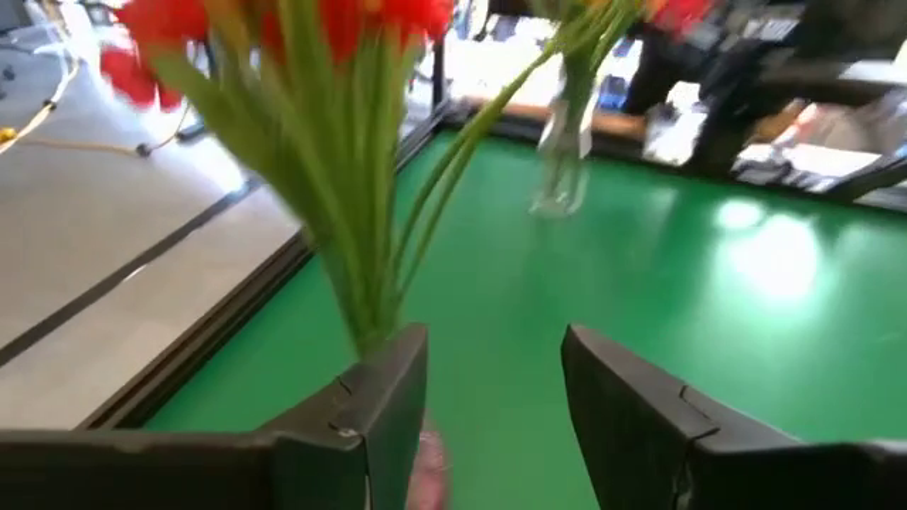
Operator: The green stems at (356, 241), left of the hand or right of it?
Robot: For the green stems at (356, 241), it's left.
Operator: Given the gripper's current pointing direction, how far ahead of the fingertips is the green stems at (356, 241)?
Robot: I'd say 6.1cm.
